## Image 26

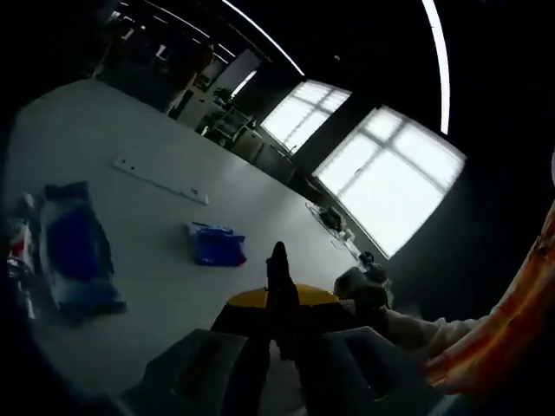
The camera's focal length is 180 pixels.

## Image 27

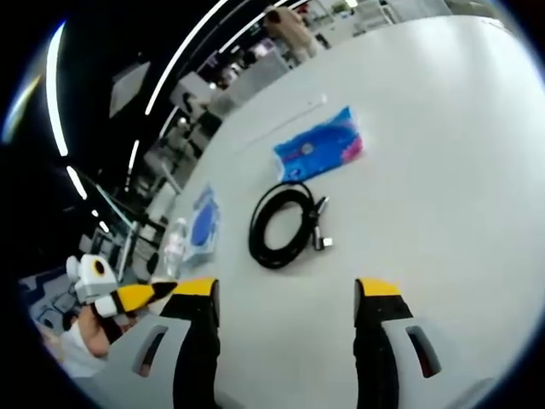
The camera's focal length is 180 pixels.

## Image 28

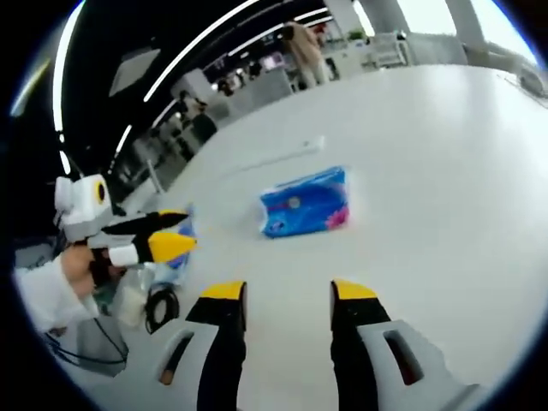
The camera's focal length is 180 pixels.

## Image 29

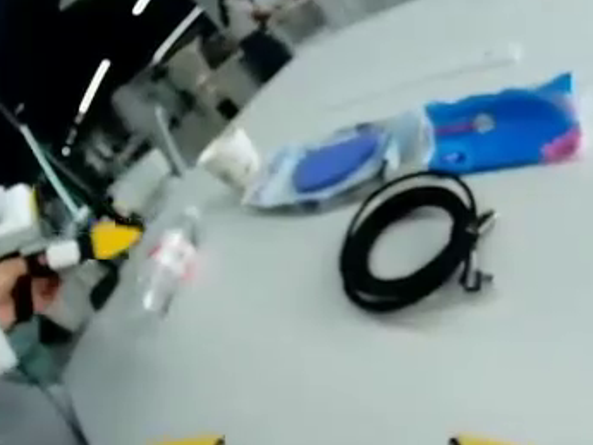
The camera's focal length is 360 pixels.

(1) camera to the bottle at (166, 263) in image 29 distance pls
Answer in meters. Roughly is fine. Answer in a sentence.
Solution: The range from the camera to the bottle at (166, 263) in image 29 is 0.4 m.
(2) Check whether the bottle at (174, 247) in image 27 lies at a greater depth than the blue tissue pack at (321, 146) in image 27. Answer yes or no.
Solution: yes
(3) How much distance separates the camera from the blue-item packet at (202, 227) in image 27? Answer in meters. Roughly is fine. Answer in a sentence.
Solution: The blue-item packet at (202, 227) in image 27 lies at roughly 0.4 m from the camera.
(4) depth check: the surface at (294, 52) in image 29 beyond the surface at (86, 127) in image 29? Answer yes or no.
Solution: no
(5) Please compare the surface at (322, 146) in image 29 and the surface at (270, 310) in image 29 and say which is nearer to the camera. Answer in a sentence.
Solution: Of the surface at (322, 146) in image 29 and the surface at (270, 310) in image 29, the one in front from the camera's view is the surface at (270, 310) in image 29.
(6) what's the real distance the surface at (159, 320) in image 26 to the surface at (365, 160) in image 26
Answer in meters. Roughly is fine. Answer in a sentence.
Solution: The surface at (159, 320) in image 26 and the surface at (365, 160) in image 26 are 2.8 m apart.
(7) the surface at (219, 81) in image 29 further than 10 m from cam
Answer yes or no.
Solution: no
